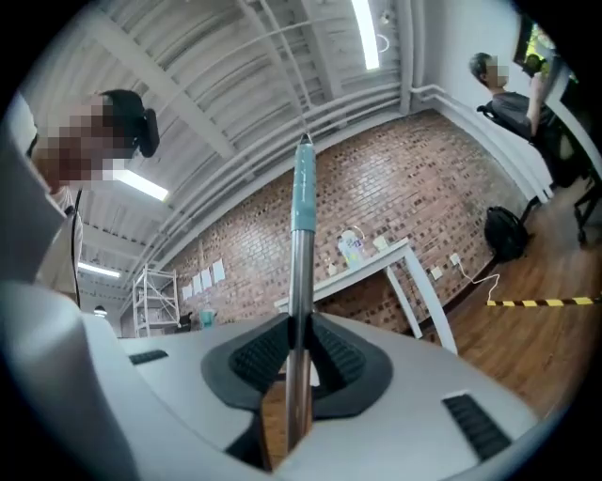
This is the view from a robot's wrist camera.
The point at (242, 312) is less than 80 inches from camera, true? Yep
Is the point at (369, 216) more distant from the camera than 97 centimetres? Yep
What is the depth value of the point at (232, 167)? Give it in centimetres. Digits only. 190.9
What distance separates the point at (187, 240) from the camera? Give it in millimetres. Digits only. 2348
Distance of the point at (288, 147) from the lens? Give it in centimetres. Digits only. 175.5
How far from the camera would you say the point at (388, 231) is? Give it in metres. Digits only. 1.215
